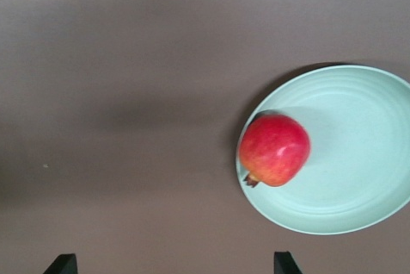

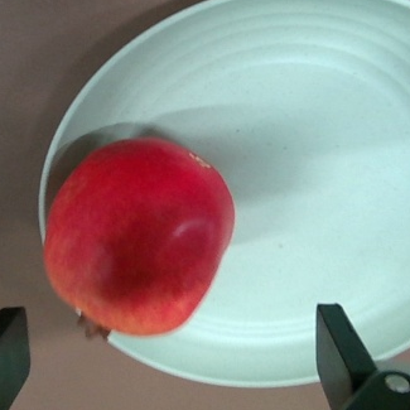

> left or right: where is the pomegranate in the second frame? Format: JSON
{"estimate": "left"}
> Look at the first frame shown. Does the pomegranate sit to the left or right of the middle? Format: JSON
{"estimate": "right"}
